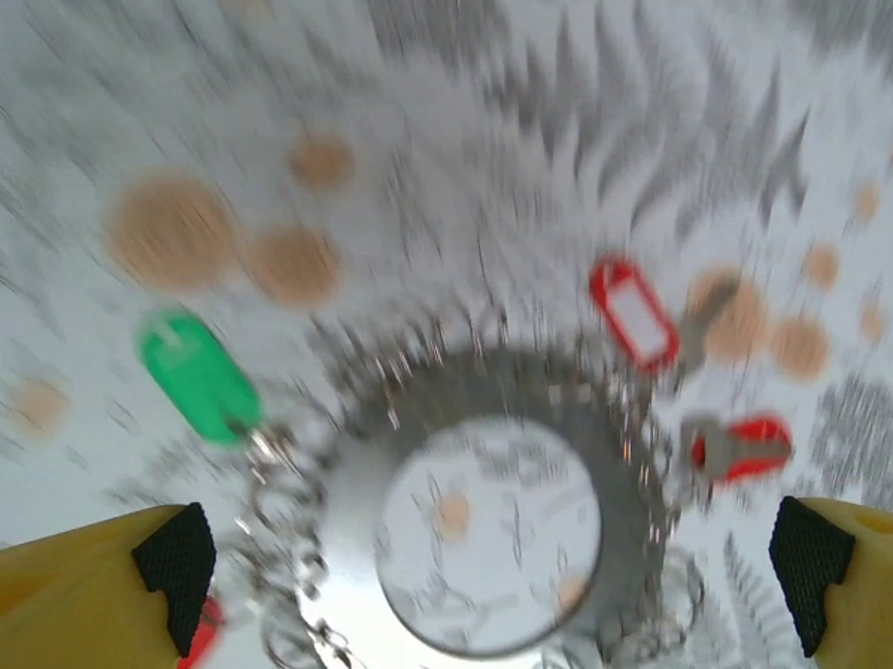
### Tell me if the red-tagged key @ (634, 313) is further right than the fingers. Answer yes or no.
Yes.

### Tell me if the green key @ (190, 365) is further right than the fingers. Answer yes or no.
No.

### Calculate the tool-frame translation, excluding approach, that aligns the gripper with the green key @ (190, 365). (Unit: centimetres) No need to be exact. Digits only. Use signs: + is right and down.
[-10, 3]

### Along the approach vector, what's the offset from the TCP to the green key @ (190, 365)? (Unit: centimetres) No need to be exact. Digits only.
9

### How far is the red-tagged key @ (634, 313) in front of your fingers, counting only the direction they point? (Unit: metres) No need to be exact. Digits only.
0.14

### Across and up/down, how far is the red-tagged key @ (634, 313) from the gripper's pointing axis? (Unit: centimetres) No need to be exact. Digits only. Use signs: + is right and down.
[6, 3]

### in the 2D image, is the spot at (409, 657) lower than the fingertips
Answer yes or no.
Yes.

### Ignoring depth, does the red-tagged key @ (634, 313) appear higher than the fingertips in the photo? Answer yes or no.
Yes.

